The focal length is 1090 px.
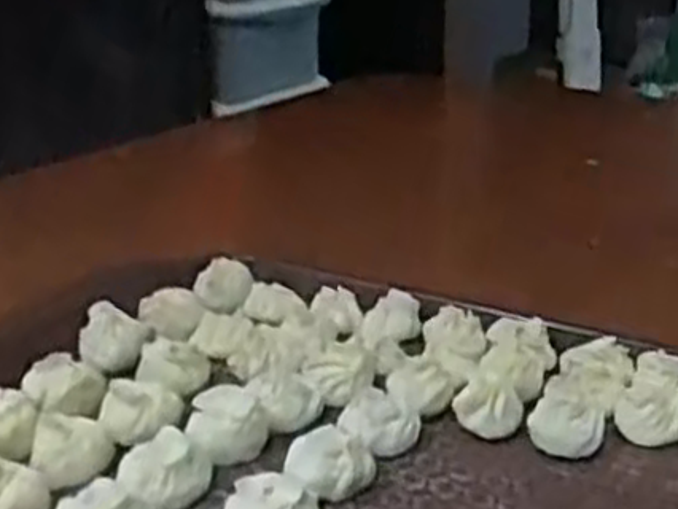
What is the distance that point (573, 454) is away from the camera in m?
0.456

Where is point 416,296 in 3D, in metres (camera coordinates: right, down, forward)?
(0.041, 0.023, 0.578)

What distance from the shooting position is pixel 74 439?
45.7cm

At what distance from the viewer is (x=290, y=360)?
50.3cm

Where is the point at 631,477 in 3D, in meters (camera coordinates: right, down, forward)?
(0.122, 0.094, 0.445)

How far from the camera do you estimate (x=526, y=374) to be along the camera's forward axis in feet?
1.610

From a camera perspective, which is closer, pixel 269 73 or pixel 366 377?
pixel 366 377

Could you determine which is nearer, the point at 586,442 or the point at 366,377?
the point at 586,442

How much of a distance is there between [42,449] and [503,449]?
0.187m

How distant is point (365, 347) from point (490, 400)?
76 mm

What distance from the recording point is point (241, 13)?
0.731m

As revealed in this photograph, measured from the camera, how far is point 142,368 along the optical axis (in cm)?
52.9

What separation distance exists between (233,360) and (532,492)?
0.162m

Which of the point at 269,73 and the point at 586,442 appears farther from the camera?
the point at 269,73

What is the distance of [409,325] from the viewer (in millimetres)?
568

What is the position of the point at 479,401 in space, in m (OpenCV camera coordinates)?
(0.061, 0.065, 0.474)

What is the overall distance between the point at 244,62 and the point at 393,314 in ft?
0.887

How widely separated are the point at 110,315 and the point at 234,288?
0.241ft

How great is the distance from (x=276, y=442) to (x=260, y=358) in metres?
0.048

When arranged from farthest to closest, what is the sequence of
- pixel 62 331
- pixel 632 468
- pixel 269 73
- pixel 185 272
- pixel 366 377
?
pixel 269 73, pixel 185 272, pixel 62 331, pixel 366 377, pixel 632 468

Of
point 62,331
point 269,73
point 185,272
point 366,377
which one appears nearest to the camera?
point 366,377

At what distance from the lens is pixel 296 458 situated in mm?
435

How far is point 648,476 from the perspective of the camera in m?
0.445
